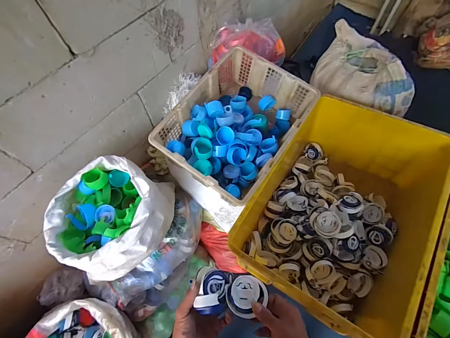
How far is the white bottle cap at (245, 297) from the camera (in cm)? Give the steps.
Endpoints: (246, 274), (246, 319)
Actual size ≈ 8.3 cm
Apparent size = 319 − 274 = 45 px
Focal length ≈ 230 px
Distance = focal length × actual size / apparent size = 230 × 8.3 / 45 = 42.4 cm
